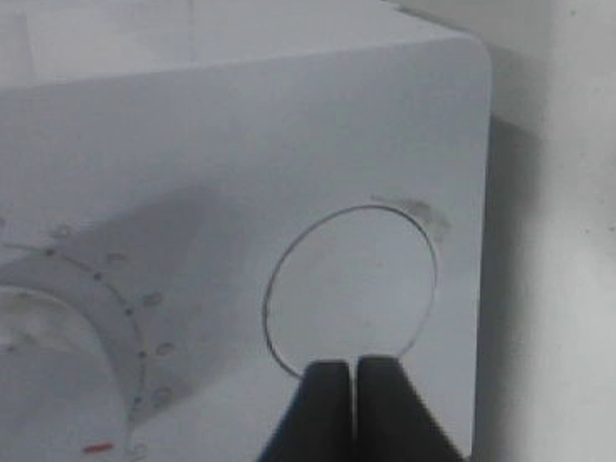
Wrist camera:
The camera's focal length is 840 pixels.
Find the depth of the spot at pixel [339, 432]. Answer in a sentence.
Answer:
From the look of it, the spot at pixel [339, 432] is 9.8 cm from the camera.
Find the depth of the spot at pixel [74, 209]. Answer in a sentence.
Answer:
From the look of it, the spot at pixel [74, 209] is 12.5 cm from the camera.
Find the depth of the spot at pixel [393, 415]. Answer in a sentence.
Answer:
From the look of it, the spot at pixel [393, 415] is 10.1 cm from the camera.
Find the depth of the spot at pixel [81, 264]. Answer in a sentence.
Answer:
From the look of it, the spot at pixel [81, 264] is 12.8 cm from the camera.
Find the depth of the spot at pixel [467, 382]. Answer in a sentence.
Answer:
From the look of it, the spot at pixel [467, 382] is 17.2 cm from the camera.
